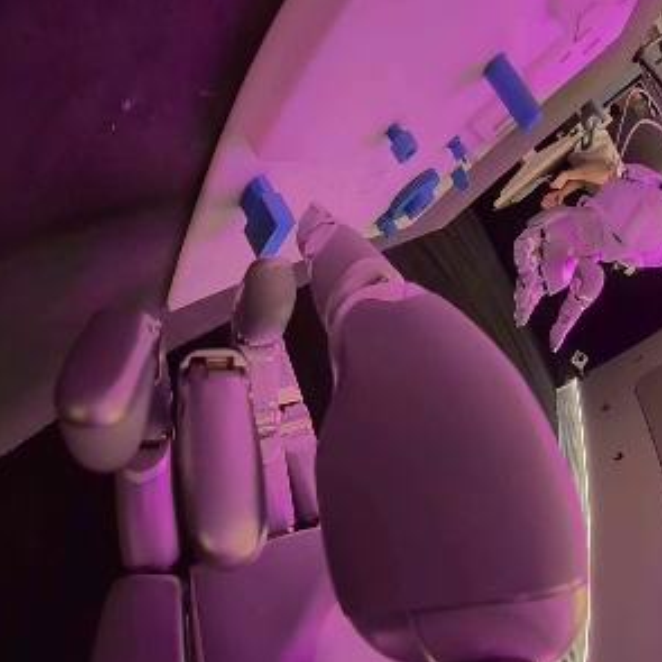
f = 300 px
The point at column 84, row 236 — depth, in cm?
Around 9.4 cm
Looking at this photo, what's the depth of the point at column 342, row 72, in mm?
Around 89 mm
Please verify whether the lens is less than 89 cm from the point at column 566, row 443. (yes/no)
No
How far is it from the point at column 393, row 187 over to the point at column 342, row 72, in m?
Around 0.185 m
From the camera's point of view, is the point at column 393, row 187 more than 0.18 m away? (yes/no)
Yes
